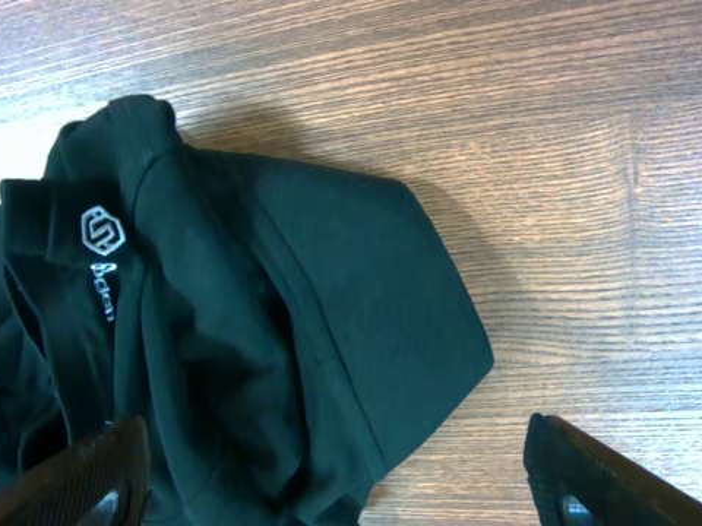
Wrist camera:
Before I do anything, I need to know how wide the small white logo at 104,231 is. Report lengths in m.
approximately 0.017 meters
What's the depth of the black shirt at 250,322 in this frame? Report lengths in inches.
approximately 7.5 inches
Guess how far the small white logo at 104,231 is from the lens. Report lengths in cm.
approximately 18.6 centimeters
